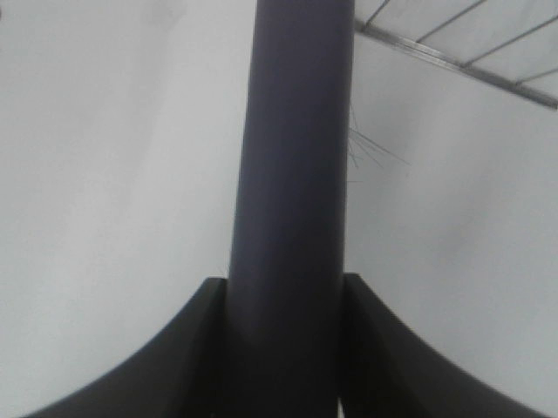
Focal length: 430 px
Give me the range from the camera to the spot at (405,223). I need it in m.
Approximately 0.305 m.
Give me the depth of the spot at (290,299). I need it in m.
Approximately 0.094 m.
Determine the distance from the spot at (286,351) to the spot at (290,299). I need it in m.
Approximately 0.011 m.
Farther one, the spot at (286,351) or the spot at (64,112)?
The spot at (64,112).
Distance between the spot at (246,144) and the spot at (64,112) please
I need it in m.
Approximately 0.216 m.
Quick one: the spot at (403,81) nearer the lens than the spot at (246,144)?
No.
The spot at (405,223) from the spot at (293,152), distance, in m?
Approximately 0.227 m.
